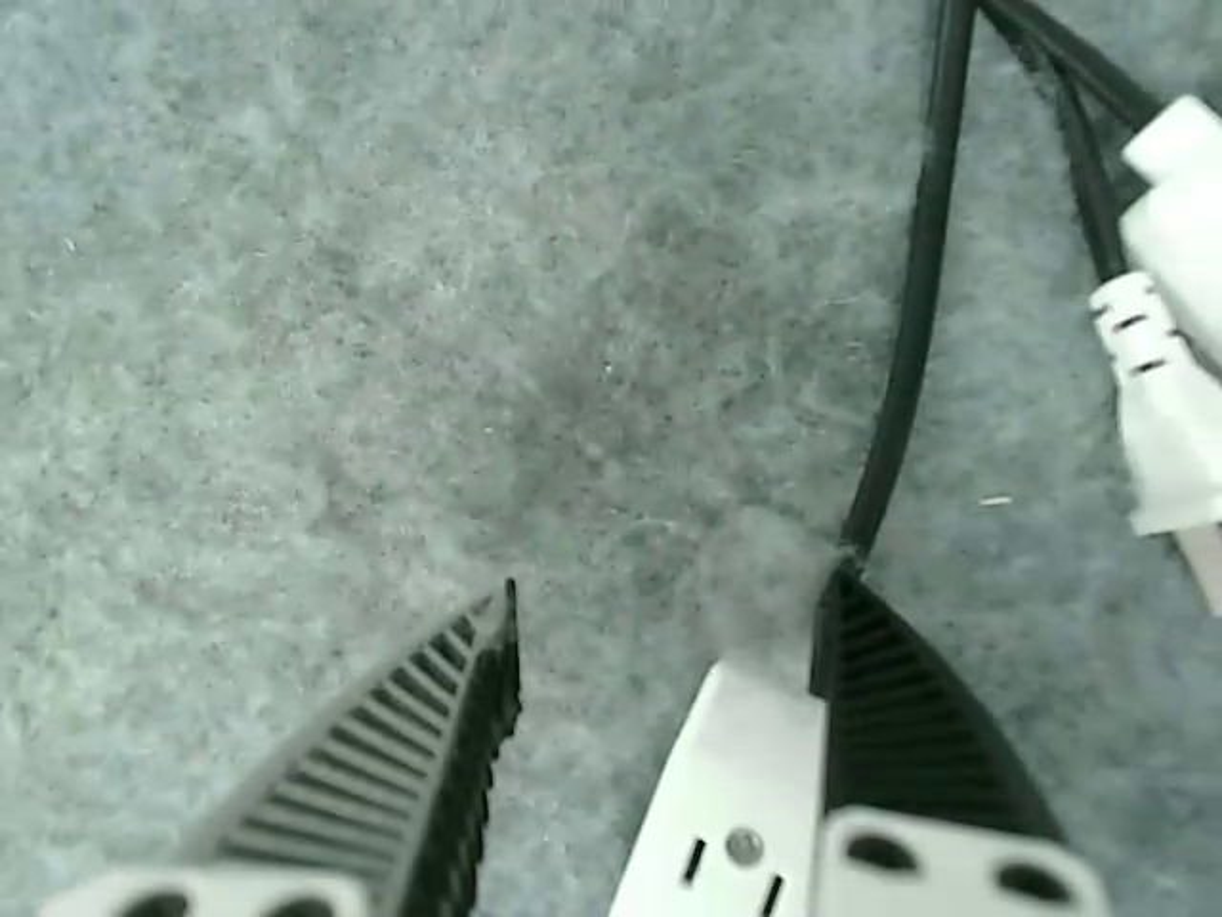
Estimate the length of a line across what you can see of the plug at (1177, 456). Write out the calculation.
Real size ≈ 5.1 cm
Opposite edges: (1142, 274), (1203, 591)
Size in the image = √((1203 - 1142)² + (591 - 274)²) = 323 px
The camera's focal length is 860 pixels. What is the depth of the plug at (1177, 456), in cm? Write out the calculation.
Distance from the camera = focal length × real size / size in the image = 860 × 5.1 / 323 = 13.6 cm
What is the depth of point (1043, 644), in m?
0.141
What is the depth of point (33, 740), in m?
0.171
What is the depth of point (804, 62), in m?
0.150
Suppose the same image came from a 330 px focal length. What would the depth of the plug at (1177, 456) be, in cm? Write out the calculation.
Distance from the camera = focal length × real size / size in the image = 330 × 5.1 / 323 = 5.2 cm
